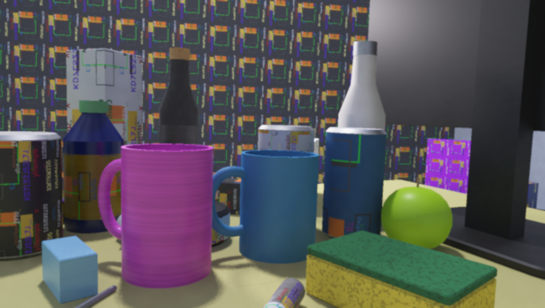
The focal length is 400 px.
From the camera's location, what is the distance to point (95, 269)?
28.9cm

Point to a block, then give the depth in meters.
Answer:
[69,269], 0.277 meters

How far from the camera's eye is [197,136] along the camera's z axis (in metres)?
0.623

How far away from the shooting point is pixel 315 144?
64.5 cm

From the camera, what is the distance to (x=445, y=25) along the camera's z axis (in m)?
0.528

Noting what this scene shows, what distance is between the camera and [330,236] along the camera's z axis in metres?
0.443

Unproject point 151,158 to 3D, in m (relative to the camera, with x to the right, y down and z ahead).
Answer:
(-0.089, 0.003, 0.296)

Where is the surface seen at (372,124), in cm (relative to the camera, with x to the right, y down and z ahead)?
(12.4, -3.6, 50.1)

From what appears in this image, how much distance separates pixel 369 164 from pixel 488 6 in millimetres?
222

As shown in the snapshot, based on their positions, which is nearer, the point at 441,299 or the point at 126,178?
the point at 441,299

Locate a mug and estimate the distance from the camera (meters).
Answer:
[273, 205], 0.360 meters

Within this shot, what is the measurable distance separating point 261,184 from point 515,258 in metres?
0.241

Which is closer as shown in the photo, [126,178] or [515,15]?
[126,178]

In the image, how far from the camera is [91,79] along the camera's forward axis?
0.530m

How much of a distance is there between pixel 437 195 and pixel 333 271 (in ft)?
0.582

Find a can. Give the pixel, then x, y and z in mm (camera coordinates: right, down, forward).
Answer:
[353, 181], at (85, 29, 423)

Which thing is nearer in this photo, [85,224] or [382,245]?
[382,245]

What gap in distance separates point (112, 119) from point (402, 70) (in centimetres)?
41.8

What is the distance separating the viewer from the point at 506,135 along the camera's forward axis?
428 millimetres

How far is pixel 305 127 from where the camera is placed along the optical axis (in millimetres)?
454
